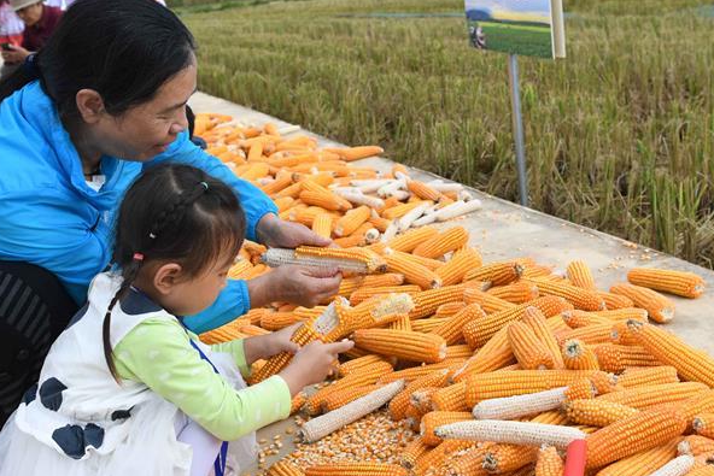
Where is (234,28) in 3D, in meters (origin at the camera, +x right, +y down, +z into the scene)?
(-2.98, -5.12, 20.16)

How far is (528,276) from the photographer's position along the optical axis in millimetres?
3539

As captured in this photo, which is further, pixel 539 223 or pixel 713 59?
pixel 713 59

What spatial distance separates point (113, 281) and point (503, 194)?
3.69 meters

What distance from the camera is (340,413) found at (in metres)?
2.77

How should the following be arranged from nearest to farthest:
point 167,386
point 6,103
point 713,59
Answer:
point 167,386 < point 6,103 < point 713,59

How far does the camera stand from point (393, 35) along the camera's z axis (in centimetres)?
1315

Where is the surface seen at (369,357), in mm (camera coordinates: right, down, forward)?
(50, 453, 3129)

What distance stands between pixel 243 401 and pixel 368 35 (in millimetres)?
12315

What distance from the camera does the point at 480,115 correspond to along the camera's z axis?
644 cm

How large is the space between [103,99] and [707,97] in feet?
17.1

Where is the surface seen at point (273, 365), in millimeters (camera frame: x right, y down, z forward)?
(-290, 445, 2893)

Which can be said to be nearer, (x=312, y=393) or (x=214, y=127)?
(x=312, y=393)

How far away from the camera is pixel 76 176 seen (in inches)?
98.1

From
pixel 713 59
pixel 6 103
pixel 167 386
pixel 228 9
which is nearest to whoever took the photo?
pixel 167 386

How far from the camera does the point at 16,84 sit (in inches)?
101

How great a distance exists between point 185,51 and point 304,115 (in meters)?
6.10

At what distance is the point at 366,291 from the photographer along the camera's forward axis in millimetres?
3577

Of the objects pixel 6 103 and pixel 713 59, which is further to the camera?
pixel 713 59

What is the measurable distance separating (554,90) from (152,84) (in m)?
5.41

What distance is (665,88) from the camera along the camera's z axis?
7025mm

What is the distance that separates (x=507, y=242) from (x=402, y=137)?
2.80 m

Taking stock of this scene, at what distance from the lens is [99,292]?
86.0 inches
